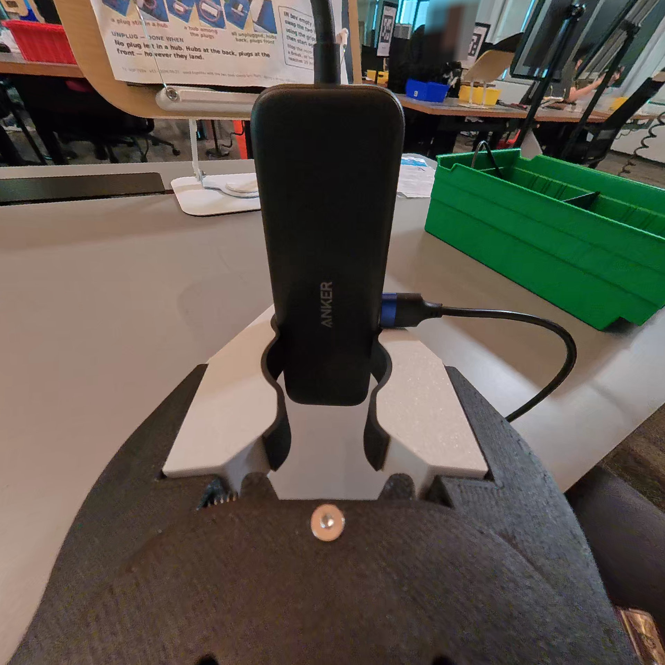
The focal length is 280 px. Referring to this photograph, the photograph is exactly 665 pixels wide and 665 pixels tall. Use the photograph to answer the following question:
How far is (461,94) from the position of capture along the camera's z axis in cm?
245.1

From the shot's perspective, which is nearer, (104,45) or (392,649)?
(392,649)

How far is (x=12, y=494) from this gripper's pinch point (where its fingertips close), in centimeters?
20.5

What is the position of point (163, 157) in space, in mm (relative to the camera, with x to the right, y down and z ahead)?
(-1700, -1766, 2814)

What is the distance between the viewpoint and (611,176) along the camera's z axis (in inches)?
15.40

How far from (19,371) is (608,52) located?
189.5 centimetres

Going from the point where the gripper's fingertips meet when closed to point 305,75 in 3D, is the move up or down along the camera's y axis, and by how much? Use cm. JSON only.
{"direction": "up", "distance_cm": 31.6}

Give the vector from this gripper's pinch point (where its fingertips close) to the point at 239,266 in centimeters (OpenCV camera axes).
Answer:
(-11.1, -6.3, 17.8)

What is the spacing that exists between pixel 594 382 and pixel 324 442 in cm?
25.2

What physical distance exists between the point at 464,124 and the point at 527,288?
2503 mm

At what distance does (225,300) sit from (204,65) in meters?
0.264

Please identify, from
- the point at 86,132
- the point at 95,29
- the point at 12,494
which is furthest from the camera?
the point at 86,132

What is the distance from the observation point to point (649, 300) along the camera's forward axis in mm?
259

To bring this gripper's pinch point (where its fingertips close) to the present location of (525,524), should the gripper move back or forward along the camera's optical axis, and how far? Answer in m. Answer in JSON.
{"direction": "back", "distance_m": 0.099}

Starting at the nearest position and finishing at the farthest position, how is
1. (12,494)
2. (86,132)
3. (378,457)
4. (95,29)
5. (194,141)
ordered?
(378,457)
(12,494)
(95,29)
(194,141)
(86,132)

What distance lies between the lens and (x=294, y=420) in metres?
0.201

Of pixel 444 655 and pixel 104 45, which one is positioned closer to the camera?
pixel 444 655

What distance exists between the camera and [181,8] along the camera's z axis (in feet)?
0.950

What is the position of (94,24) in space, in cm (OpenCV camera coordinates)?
(-22.9, -29.6, 26.8)

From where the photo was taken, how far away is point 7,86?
3.709 feet

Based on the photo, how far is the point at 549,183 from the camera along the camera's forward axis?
445mm

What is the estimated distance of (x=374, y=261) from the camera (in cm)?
9.2

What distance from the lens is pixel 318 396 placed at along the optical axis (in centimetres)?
12.3

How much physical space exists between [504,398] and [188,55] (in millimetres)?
466

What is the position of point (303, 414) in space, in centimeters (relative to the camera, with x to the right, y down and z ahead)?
(-2.1, 6.0, 20.5)

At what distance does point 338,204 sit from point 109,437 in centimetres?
20.5

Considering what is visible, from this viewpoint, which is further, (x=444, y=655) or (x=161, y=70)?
(x=161, y=70)
